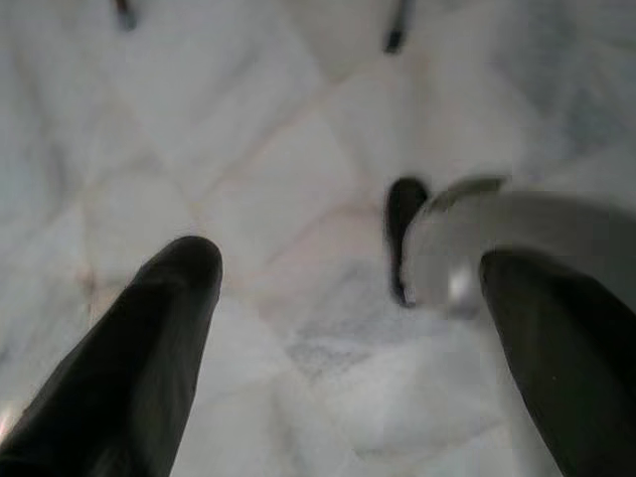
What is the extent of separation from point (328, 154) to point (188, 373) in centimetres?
54.7

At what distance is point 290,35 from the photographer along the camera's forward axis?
1.909 ft

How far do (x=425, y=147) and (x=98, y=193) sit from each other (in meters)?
0.51

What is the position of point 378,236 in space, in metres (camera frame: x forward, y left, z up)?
(0.610, -0.092, 0.002)

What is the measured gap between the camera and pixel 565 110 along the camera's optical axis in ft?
1.85

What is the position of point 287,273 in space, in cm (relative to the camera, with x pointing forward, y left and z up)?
(63.3, 4.6, -5.4)

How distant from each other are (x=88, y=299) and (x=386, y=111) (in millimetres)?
562

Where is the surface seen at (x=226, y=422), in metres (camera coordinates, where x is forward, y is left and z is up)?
(0.680, 0.150, -0.305)

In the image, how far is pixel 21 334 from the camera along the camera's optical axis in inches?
27.63

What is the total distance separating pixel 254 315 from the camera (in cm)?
64.8

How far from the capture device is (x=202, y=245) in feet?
0.32

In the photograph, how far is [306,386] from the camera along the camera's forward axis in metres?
0.66

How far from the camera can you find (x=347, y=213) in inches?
24.04

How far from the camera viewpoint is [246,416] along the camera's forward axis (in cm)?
67.4

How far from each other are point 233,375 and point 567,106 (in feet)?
2.10

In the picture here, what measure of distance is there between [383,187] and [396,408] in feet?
1.14

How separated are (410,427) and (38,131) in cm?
74.4

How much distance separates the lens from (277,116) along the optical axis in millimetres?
601

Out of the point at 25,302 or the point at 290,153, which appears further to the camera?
the point at 25,302
